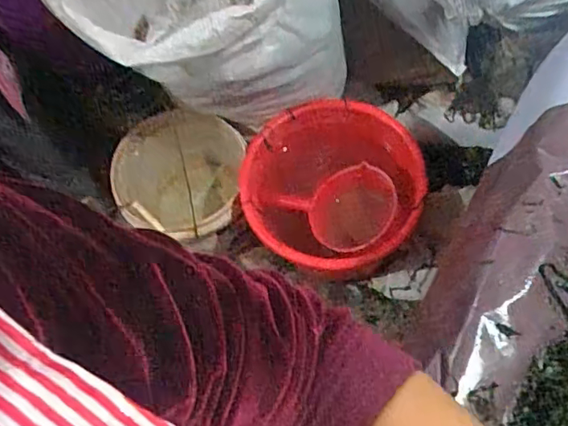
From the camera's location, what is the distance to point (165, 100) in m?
1.210

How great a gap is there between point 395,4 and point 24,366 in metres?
1.030

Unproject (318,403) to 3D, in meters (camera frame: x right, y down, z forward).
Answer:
(0.018, 0.096, 0.279)

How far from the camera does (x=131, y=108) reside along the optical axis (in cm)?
126.5

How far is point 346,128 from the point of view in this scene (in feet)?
3.716

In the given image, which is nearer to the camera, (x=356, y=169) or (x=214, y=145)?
(x=356, y=169)

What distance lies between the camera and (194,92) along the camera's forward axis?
101.3 cm

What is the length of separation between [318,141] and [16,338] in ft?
3.331

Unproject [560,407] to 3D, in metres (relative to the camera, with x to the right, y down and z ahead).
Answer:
(0.270, 0.190, 0.512)

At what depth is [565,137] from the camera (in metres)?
0.615

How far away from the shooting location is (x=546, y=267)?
556mm

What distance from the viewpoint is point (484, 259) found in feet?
1.897

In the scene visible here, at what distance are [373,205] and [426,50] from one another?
0.351m

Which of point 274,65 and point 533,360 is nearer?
point 533,360

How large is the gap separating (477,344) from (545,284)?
9.6 centimetres

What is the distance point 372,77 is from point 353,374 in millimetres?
1073

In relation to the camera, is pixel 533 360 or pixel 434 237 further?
pixel 434 237

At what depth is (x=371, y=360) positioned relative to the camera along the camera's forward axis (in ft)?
0.927

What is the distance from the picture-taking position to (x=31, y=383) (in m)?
0.167

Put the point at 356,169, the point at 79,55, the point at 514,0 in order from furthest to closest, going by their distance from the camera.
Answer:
the point at 79,55 → the point at 356,169 → the point at 514,0

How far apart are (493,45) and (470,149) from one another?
9.50 inches

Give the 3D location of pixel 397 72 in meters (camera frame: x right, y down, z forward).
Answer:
(0.251, -0.304, 1.229)

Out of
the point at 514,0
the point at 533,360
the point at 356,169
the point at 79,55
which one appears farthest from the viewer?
the point at 79,55
